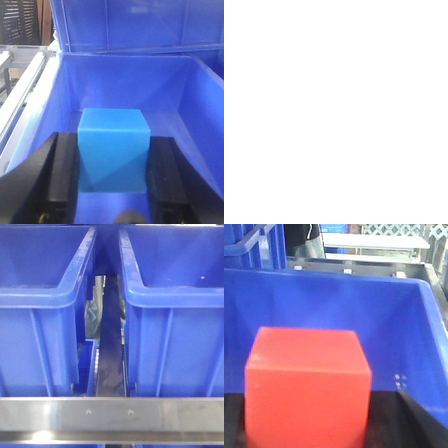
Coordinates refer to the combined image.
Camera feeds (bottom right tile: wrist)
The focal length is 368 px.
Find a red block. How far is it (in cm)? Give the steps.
Location: (308, 390)
Edges: (244, 398), (369, 403)
Size in pixels = sqrt((369 - 244)^2 + (403 - 398)^2) = 125 px
Real size ≈ 3.6 cm
Distance from the camera = focal length * real size / size in pixels = 368 * 3.6 / 125 = 10.6 cm
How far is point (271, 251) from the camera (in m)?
0.875
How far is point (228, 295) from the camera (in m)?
0.625
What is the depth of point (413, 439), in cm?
9.1
